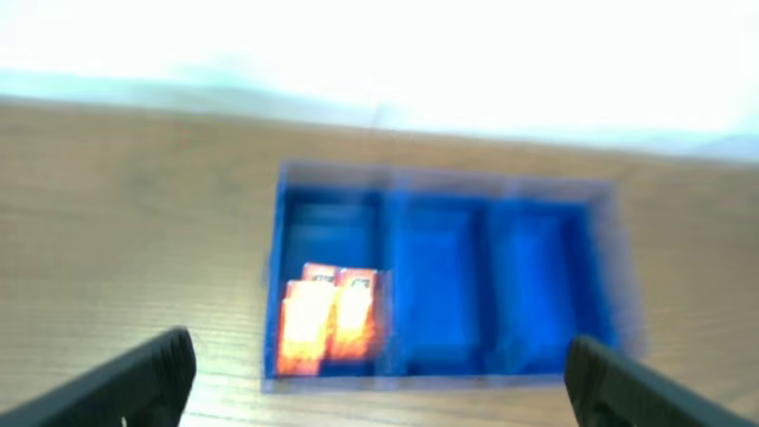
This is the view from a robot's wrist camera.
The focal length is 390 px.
Distance from the jaw tips to the blue tray seen at (439, 285) along the approach axis?
Options: 10.8 in | 23.3 in
=> 10.8 in
Align with the blue tray seen at (439, 285): left or right?
Options: left | right
=> right
